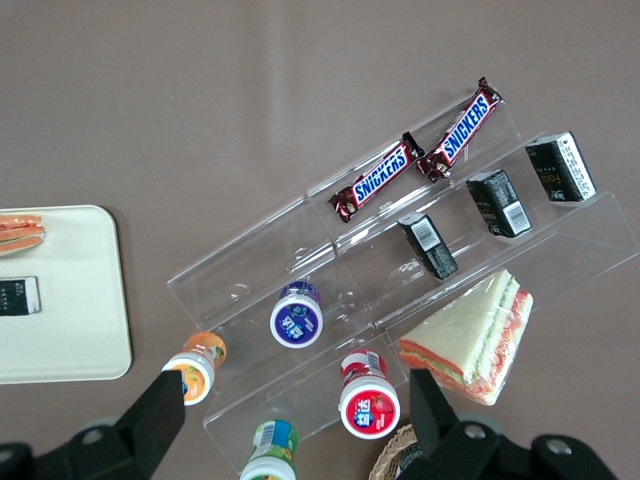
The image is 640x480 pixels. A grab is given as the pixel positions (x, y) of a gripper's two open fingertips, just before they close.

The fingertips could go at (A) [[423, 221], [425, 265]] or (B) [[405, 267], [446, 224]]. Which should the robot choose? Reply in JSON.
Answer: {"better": "B", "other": "too_narrow"}

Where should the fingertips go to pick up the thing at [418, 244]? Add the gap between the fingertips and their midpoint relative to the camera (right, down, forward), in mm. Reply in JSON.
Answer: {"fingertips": [[405, 255], [444, 232]], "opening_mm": 52, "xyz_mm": [117, 4, 450]}

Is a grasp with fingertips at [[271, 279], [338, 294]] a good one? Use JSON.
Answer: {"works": false, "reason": "slips"}

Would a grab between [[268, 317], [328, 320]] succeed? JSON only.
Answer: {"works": true}

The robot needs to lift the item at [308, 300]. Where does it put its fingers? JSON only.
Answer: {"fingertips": [[265, 306], [331, 321]]}

